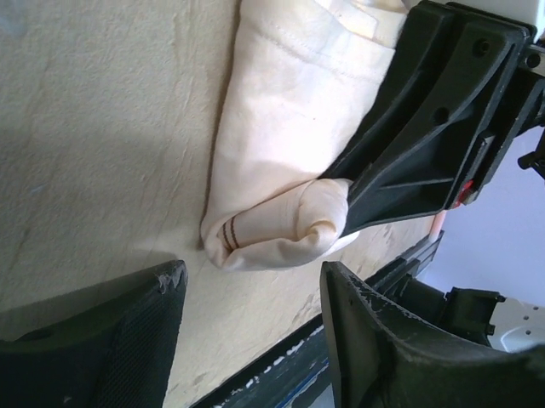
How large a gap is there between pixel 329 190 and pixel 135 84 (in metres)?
0.087

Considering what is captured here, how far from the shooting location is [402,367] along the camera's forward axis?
68 millimetres

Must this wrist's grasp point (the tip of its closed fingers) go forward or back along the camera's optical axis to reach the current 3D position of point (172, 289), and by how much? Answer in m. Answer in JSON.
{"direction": "back", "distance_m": 0.020}

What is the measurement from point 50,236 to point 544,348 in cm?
11.2

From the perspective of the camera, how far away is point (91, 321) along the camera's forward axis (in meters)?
0.085

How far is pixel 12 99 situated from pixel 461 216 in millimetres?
799

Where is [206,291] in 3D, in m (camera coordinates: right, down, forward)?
(-0.031, 0.042, 0.173)

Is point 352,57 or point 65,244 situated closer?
point 65,244

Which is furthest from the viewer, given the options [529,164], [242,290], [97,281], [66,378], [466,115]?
[529,164]

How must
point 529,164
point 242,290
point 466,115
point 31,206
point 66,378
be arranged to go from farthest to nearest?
1. point 529,164
2. point 242,290
3. point 466,115
4. point 31,206
5. point 66,378

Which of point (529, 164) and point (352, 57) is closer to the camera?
point (352, 57)

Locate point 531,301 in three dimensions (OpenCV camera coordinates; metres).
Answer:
(0.497, 0.187, 0.681)

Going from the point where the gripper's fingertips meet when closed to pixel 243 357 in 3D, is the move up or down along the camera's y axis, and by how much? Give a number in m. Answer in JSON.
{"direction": "down", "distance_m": 0.071}

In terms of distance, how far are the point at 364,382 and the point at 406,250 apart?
19.69 inches

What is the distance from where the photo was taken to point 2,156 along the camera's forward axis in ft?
0.282

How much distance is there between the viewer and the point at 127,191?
11.7 cm

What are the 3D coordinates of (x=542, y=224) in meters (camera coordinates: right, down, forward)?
(0.499, 0.038, 0.657)

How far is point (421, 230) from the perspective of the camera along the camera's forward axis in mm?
591

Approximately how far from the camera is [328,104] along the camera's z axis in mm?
162

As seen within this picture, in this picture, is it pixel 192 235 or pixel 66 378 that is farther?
pixel 192 235

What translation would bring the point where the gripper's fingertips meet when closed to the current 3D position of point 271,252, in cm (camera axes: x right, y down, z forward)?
(0.4, -0.7, -0.2)

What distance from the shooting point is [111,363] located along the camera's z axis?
0.082 metres

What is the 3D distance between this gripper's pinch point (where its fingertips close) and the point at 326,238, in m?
0.030

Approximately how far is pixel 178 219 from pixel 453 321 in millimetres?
452

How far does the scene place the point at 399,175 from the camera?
7.60 inches

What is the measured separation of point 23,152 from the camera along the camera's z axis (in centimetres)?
8.9

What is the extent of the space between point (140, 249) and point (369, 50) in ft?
0.426
